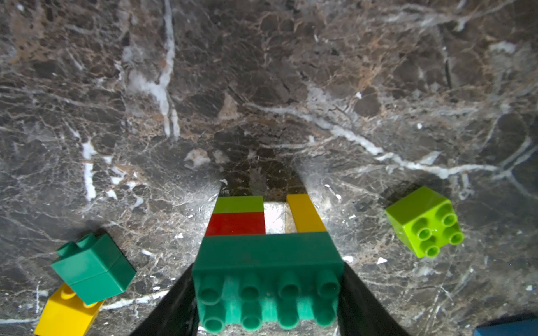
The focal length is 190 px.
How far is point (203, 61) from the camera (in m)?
0.106
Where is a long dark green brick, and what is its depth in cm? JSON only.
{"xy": [267, 252], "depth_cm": 8.3}
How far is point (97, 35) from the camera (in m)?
0.100
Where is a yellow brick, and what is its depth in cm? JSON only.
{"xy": [67, 312], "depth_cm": 13.7}
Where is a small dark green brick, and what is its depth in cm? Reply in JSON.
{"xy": [93, 268], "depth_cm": 12.6}
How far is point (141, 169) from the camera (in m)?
0.123
